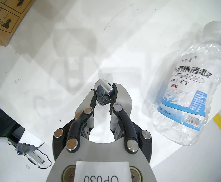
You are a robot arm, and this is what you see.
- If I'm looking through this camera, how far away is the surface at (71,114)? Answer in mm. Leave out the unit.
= 807
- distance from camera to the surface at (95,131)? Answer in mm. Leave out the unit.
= 843
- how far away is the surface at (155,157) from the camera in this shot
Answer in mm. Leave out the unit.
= 949
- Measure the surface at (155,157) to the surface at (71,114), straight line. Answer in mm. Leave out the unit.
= 1125
